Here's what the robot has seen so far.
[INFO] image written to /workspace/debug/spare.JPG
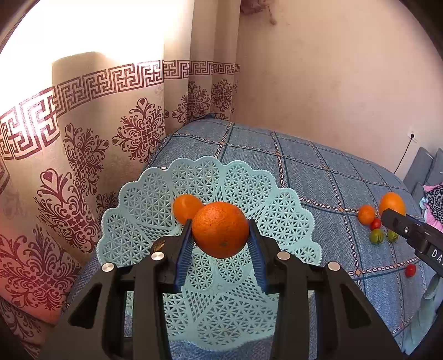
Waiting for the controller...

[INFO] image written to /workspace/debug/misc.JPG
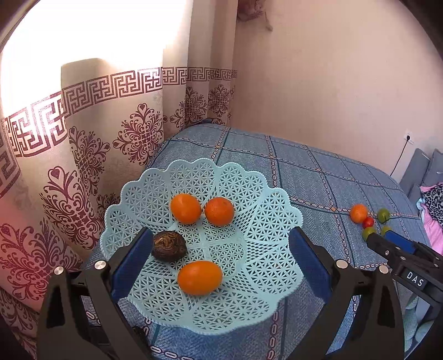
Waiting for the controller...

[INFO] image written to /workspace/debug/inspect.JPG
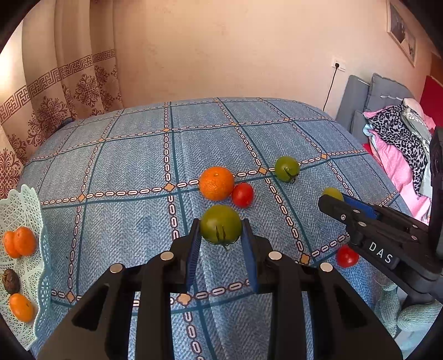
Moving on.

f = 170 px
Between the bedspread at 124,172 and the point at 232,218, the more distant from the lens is the bedspread at 124,172.
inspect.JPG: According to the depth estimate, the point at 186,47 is 71 cm from the camera.
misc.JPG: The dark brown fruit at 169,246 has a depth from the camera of 16 cm.
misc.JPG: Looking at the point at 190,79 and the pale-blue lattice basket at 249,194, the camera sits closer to the pale-blue lattice basket at 249,194.
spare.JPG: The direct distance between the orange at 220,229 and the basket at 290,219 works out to 12 cm.
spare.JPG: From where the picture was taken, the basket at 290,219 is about 18 cm away.
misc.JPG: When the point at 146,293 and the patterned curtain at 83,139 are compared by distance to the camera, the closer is the point at 146,293.
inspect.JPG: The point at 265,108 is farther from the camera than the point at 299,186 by 16 cm.
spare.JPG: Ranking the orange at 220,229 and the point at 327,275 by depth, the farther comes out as the orange at 220,229.
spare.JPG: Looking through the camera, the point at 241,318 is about 11 cm away.
